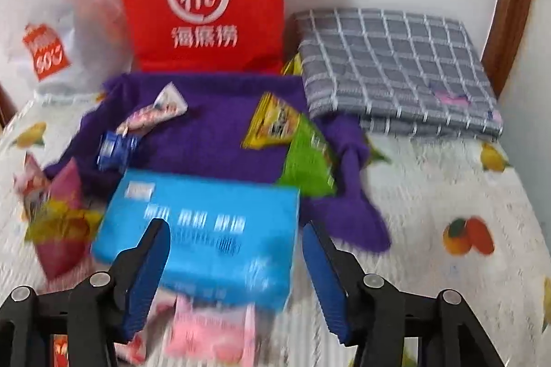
How wide do my fingers need to spread to hold the bright green crinkled snack bag at pixel (310, 162)? A rough figure will do. Use a full sentence.
Answer:
A grasp on the bright green crinkled snack bag at pixel (310, 162) requires a jaw opening of about 0.05 m.
Range to the yellow snack packet at pixel (274, 123)? A rough figure will do. Use a full sentence.
Answer:
Relative to the camera, the yellow snack packet at pixel (274, 123) sits at a depth of 0.31 m.
Tell me the distance from the viewpoint to the grey checked cloth at pixel (409, 73). A rough figure will do. Use a full sentence.
Answer:
From where the picture was taken, the grey checked cloth at pixel (409, 73) is about 0.35 m away.
